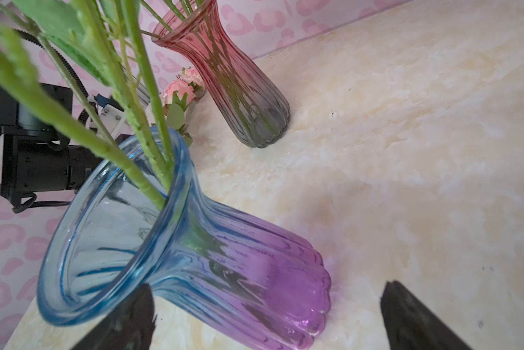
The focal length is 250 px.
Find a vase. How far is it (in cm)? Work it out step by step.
Position in the image: (252, 105)
Endpoints: (187, 17), (284, 130)
Size in the image = √((284 − 187)² + (130 − 17)²) = 149 px
Real size ≈ 20.5 cm
Depth = focal length × real size ÷ size in the image = 250 × 20.5 ÷ 149 = 34.4 cm
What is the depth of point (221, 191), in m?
0.43
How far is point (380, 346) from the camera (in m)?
0.22
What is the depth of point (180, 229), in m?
0.12
